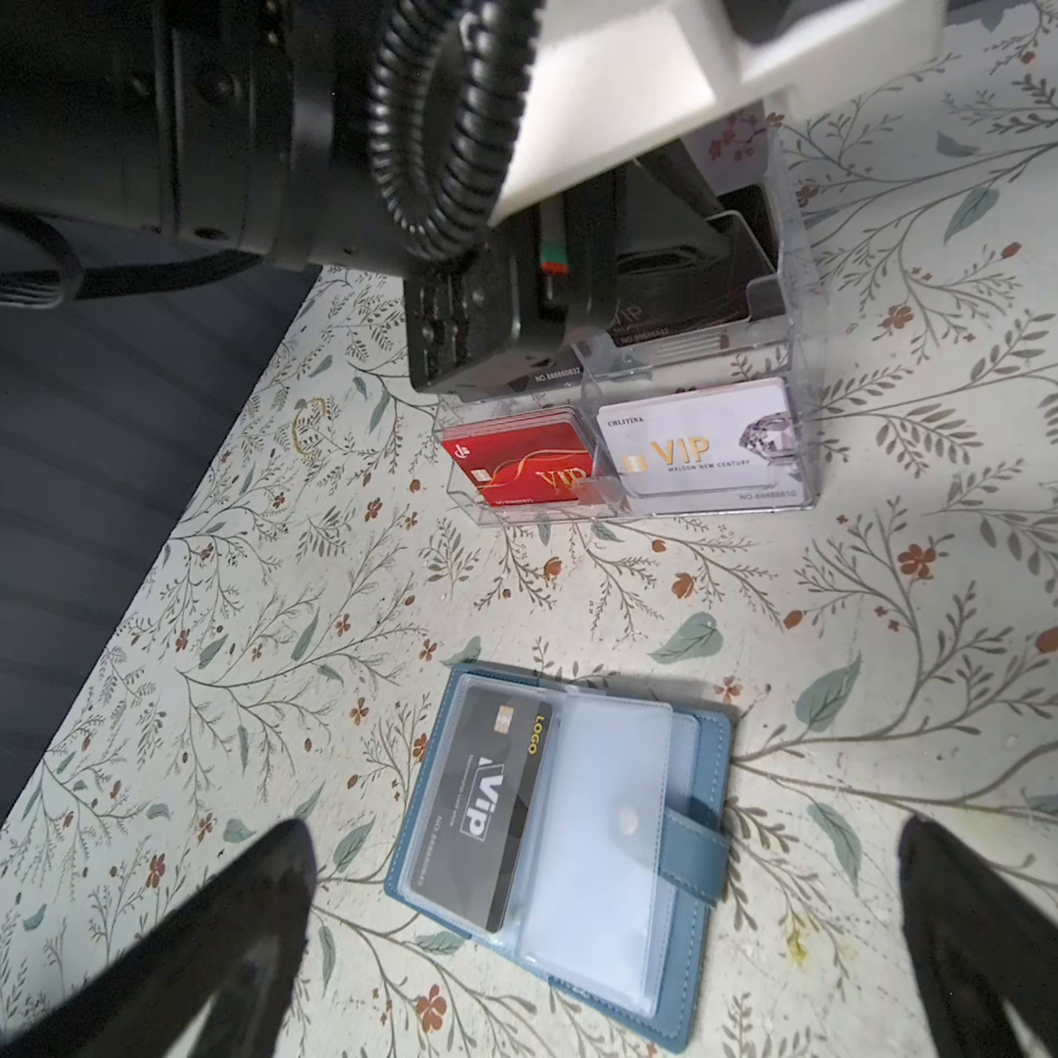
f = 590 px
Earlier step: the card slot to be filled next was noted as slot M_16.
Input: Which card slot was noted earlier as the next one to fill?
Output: The slot noted earlier was M_16.
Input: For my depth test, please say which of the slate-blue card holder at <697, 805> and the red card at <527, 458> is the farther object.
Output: The red card
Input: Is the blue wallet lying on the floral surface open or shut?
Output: Open
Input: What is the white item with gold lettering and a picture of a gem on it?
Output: A VIP card
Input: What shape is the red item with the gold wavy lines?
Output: Rectangular
